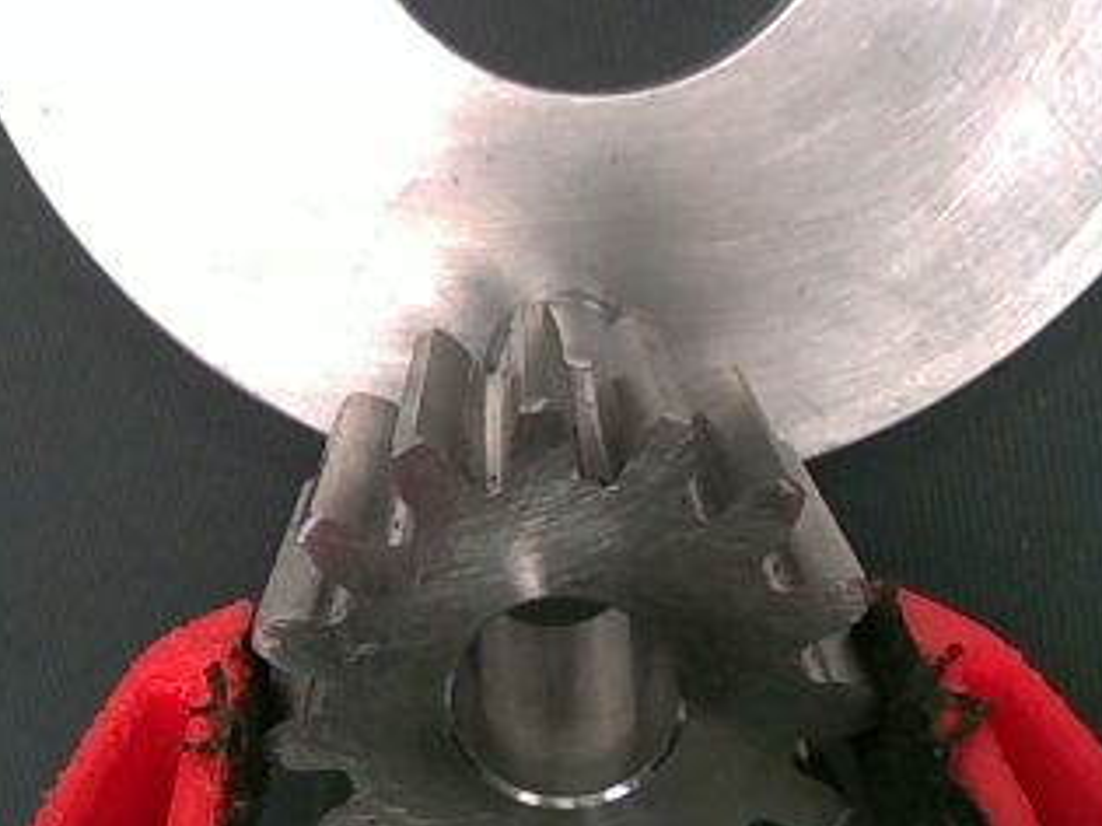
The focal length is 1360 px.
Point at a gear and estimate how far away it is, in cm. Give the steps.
Position in the image: (564, 533)
Endpoints: (260, 647), (861, 612)
Apparent span = sqrt((861 - 260)^2 + (647 - 612)^2) = 602 px
Physical span ≈ 3.8 cm
Distance from the camera = focal length * physical span / apparent span = 1360 * 3.8 / 602 = 8.6 cm
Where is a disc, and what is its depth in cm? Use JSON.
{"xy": [855, 208], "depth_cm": 13.8}
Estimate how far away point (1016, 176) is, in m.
0.136
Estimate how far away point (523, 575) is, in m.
0.084
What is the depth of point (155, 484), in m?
0.153
